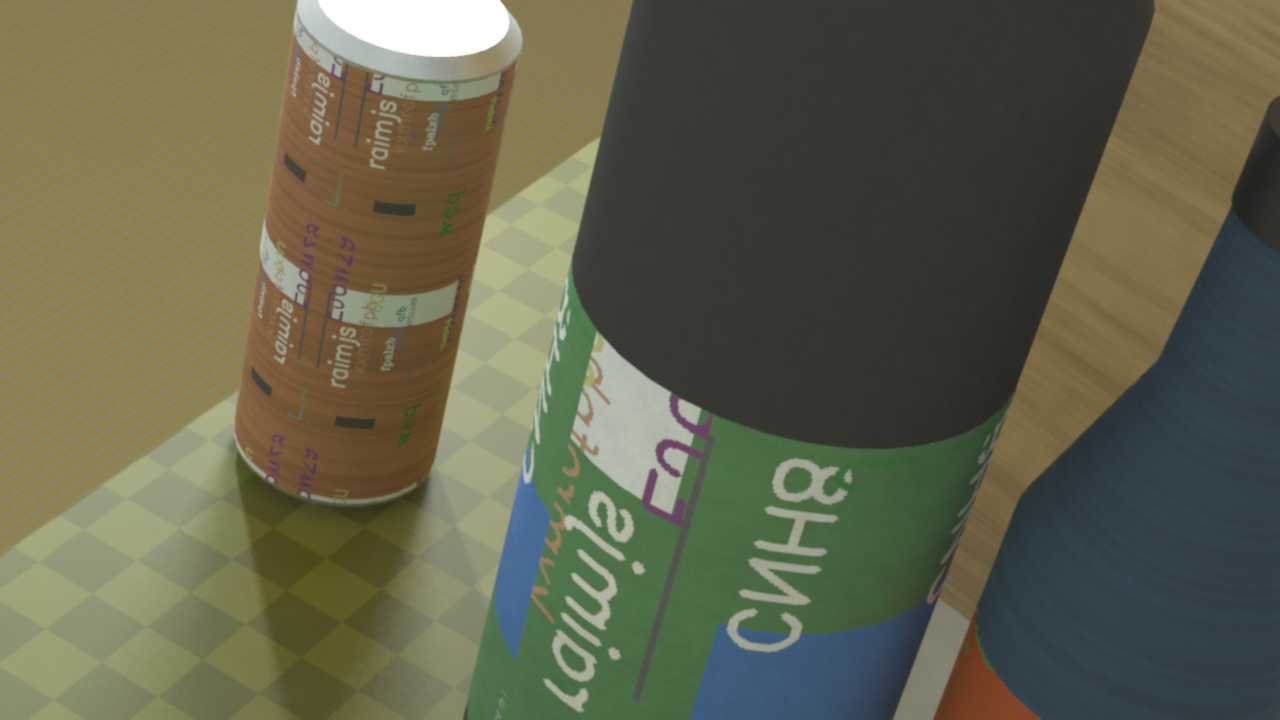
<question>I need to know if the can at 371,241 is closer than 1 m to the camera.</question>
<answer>yes</answer>
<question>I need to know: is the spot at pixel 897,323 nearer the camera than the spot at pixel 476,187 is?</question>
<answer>yes</answer>
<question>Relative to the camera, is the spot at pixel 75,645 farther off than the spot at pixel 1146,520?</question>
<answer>yes</answer>
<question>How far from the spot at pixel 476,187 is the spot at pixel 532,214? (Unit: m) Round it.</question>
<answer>I get 0.18 m.</answer>
